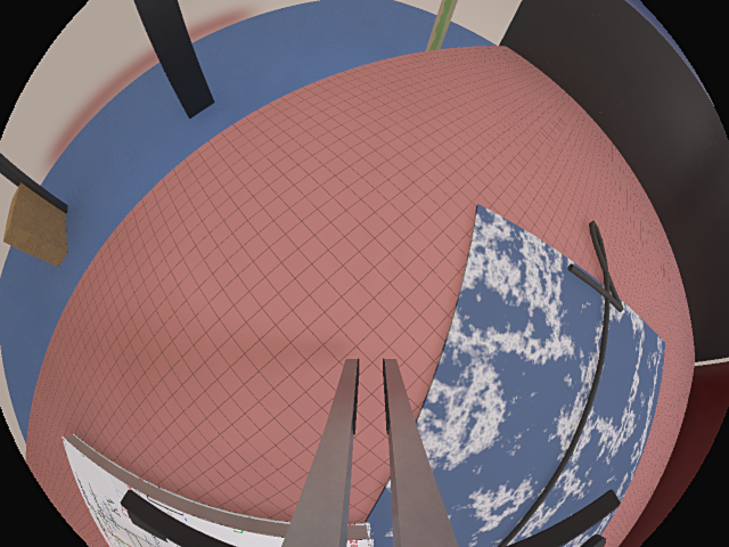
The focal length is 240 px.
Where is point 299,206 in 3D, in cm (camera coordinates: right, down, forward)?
(-3.4, -3.5, 11.9)

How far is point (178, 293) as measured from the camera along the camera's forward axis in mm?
100

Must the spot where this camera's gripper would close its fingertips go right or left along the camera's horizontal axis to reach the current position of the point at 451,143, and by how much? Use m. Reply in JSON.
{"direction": "right", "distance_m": 0.058}

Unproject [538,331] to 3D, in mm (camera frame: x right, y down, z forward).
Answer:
(101, 34, 113)

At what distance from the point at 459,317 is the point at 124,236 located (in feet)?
0.696

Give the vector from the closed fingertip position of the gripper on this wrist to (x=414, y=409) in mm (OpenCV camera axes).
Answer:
(21, 29, 9)

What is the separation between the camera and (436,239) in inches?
4.79

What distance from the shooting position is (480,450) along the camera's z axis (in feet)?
0.305

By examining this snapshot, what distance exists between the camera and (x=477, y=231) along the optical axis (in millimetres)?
124

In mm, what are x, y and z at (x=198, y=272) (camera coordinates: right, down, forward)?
(-86, 0, 105)

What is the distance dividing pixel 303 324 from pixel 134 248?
0.123 meters

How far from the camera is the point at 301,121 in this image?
0.135m

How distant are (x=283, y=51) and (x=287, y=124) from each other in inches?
97.43

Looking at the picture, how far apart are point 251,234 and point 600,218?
0.968ft

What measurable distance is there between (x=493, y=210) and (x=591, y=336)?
0.122 metres

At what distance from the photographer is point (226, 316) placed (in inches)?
3.98

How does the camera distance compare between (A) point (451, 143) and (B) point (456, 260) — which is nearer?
(B) point (456, 260)

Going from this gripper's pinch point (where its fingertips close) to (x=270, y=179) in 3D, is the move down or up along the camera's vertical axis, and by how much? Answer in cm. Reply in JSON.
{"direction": "up", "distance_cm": 8.8}

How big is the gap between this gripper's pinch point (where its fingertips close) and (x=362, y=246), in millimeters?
55

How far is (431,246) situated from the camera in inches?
4.74

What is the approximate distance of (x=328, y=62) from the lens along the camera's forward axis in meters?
1.443

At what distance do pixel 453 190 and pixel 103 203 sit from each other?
218.3 cm

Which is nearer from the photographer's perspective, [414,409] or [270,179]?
[414,409]

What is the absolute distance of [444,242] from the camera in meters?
0.122
